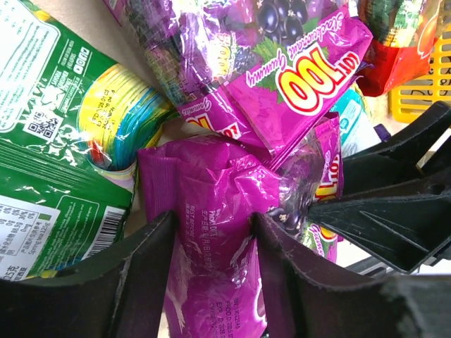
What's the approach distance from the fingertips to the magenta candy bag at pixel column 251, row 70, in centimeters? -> 5.2
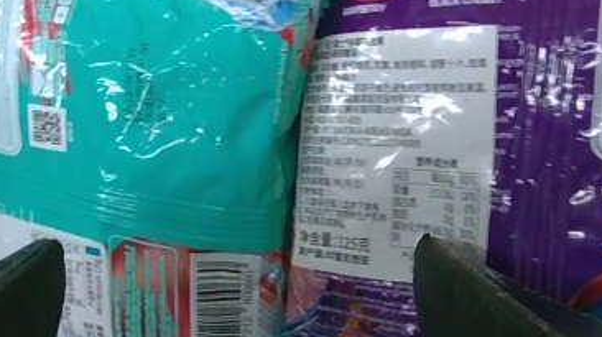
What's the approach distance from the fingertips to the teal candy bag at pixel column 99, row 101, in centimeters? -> 4.0
